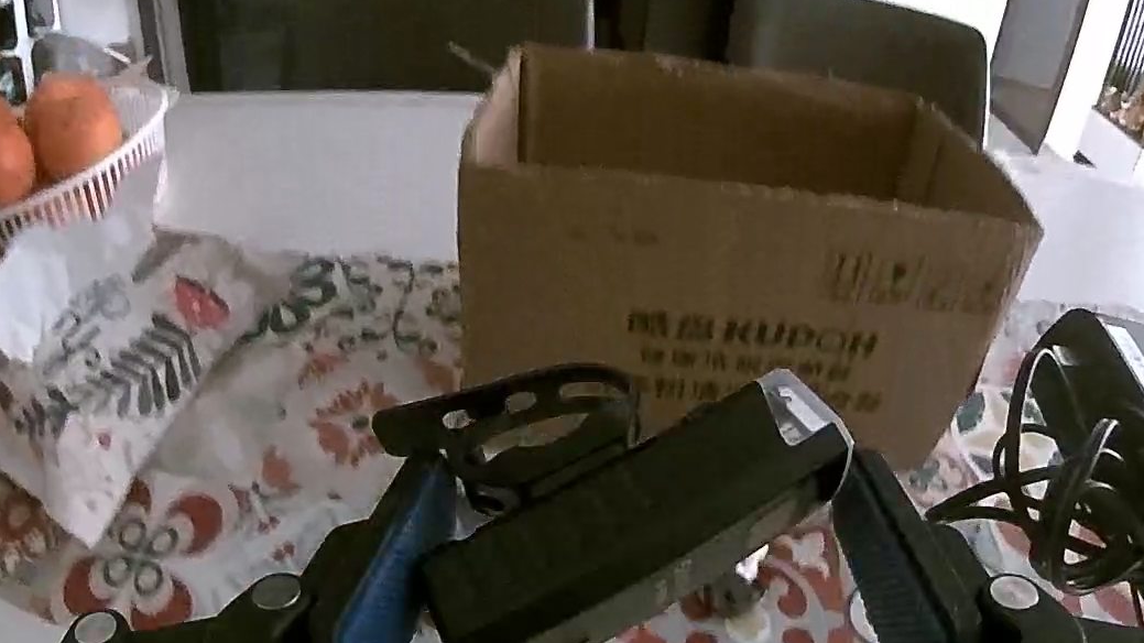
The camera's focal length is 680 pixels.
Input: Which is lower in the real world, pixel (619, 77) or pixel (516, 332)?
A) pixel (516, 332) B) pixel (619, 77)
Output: A) pixel (516, 332)
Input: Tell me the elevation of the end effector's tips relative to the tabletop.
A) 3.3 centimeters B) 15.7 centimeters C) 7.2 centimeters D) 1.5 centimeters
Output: B) 15.7 centimeters
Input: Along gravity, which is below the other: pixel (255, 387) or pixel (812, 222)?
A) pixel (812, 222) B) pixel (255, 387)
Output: B) pixel (255, 387)
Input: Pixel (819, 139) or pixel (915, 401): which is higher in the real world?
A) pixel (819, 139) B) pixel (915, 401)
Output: A) pixel (819, 139)
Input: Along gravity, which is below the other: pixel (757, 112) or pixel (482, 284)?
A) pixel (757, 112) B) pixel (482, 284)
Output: B) pixel (482, 284)
